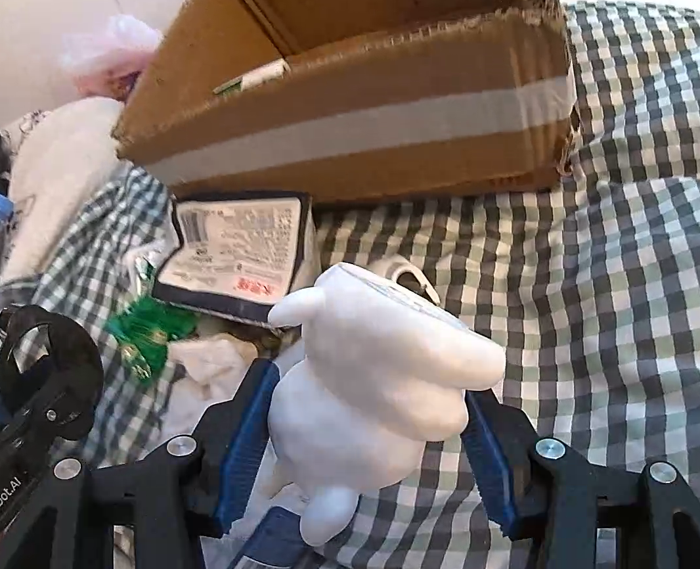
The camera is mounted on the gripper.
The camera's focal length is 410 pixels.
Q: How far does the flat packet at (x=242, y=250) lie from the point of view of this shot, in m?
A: 0.232 m
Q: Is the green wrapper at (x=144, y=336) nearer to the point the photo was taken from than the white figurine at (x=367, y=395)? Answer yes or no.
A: No
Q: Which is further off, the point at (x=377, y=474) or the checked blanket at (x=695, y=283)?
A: The checked blanket at (x=695, y=283)
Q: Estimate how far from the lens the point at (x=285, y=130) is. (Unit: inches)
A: 7.4 in
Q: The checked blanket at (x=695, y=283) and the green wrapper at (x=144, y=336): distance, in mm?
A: 334 mm
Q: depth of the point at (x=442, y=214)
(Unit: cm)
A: 26.1 cm
